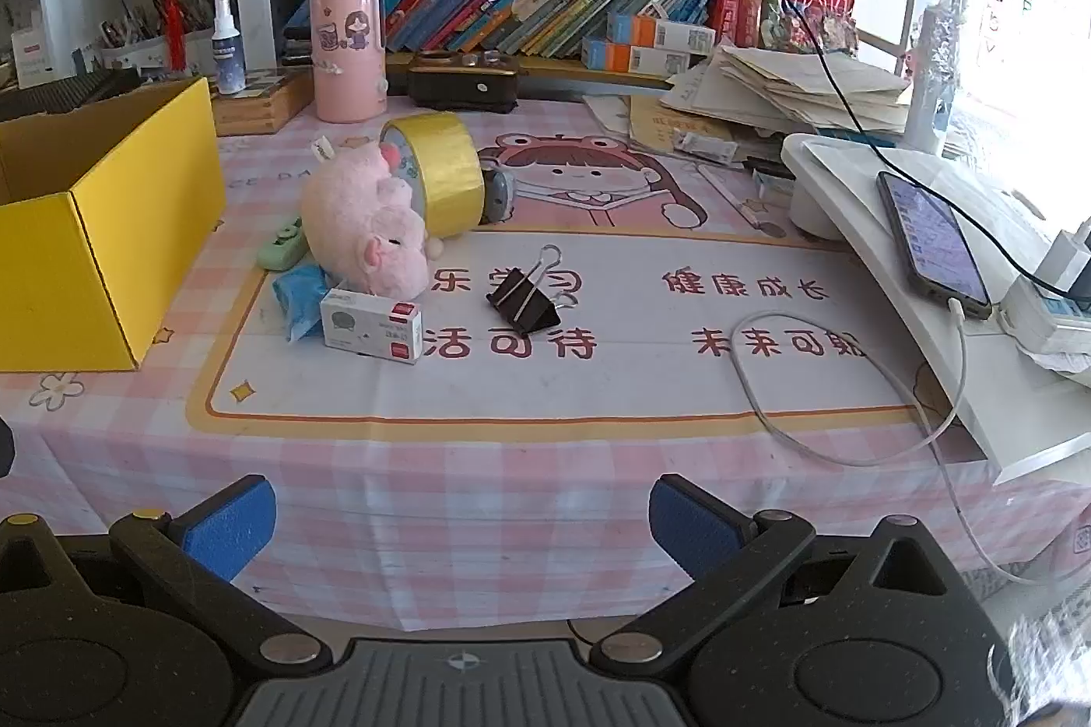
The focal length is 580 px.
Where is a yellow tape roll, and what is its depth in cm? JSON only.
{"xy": [442, 183], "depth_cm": 36.4}
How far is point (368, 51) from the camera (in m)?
0.59
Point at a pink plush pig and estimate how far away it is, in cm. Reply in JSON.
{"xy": [365, 220], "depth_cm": 33.0}
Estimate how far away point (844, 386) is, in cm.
30.2
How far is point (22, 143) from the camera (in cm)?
39.6
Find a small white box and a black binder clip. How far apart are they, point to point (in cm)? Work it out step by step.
Small white box: at (373, 327), depth ~ 30.8 cm
Black binder clip: at (524, 300), depth ~ 34.0 cm
Gap in the image plane ~ 8.6 cm
Depth gap = 34.0 - 30.8 = 3.2 cm
Distance = sqrt(gap in the image plane**2 + depth gap**2) = sqrt(8.6**2 + 3.2**2) = 9.2 cm
